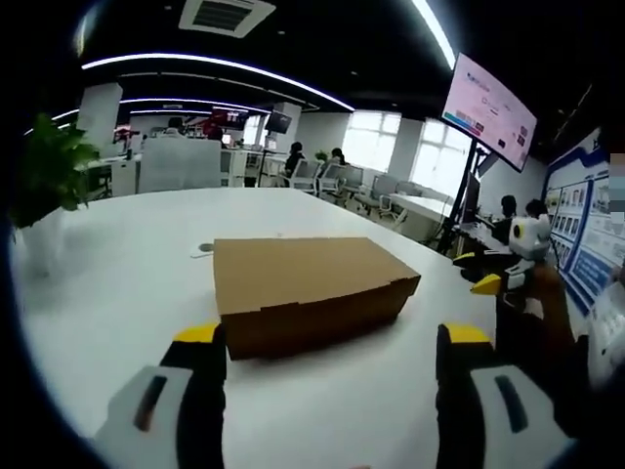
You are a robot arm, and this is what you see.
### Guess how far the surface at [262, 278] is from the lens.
8.7 inches

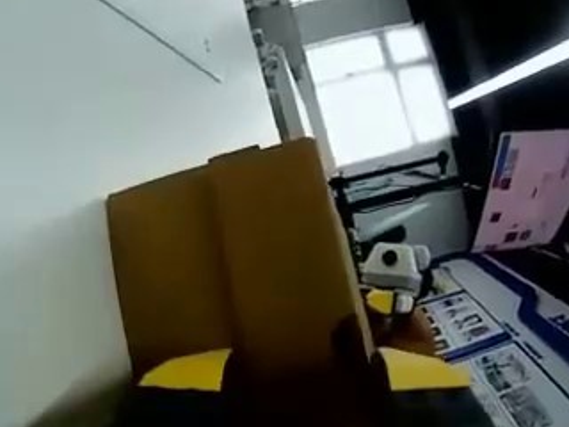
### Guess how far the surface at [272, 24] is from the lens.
134.9 inches

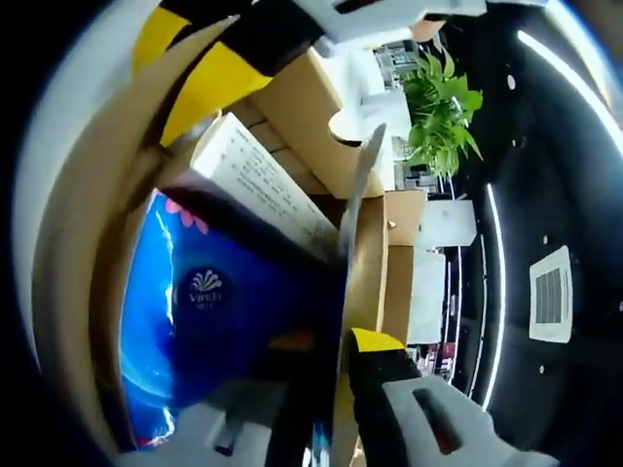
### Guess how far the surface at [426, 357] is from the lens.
83.9 inches

